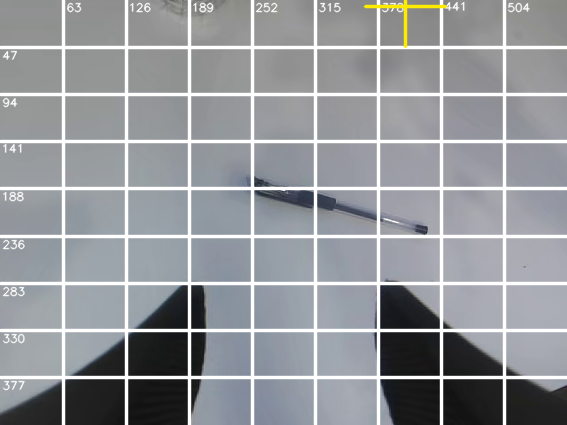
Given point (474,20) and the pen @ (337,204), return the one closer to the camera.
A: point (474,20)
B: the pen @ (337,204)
B
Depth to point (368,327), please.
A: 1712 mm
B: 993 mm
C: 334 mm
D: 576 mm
C
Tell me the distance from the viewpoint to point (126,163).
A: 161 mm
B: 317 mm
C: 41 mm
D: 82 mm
B
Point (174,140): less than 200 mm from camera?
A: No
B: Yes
A
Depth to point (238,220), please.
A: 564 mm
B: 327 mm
B
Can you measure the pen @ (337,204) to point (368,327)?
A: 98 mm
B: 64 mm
A
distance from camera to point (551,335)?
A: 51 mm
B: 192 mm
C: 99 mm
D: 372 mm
D
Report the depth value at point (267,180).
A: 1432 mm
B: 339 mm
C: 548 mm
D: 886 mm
B
